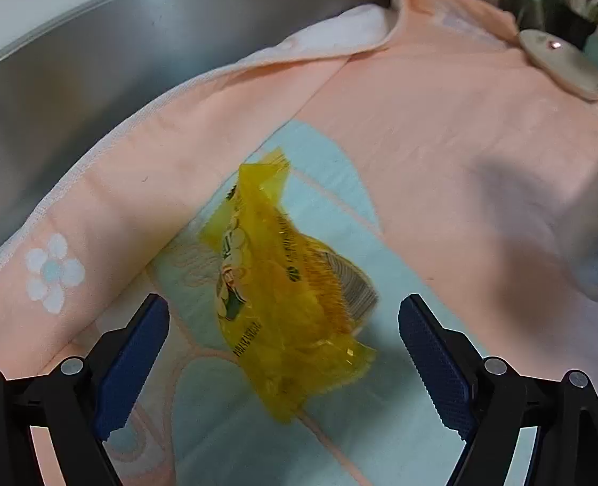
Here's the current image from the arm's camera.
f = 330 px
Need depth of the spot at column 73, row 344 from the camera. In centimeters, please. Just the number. 14
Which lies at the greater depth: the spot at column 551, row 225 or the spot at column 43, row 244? spot at column 551, row 225
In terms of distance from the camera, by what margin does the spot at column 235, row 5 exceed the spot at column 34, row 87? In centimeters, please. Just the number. 8
